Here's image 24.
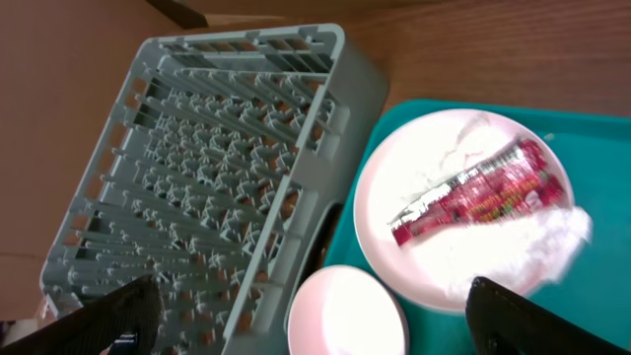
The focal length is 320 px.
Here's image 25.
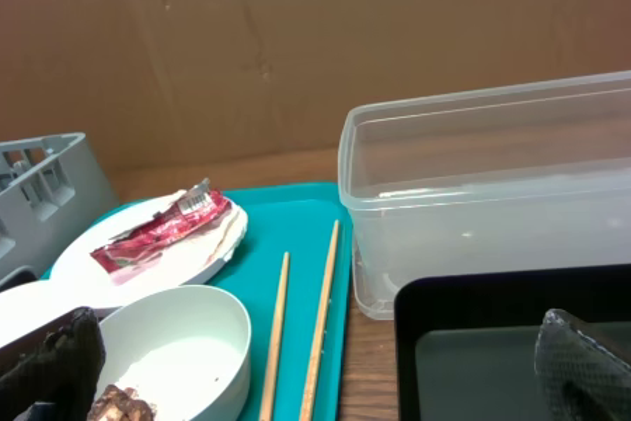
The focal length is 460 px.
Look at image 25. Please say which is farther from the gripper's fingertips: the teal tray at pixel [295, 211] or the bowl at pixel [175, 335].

The teal tray.

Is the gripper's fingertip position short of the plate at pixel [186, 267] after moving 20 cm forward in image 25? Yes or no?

Yes.

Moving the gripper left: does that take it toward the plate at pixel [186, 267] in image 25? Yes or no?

Yes.

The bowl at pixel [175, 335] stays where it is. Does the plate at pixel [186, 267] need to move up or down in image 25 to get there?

Down.

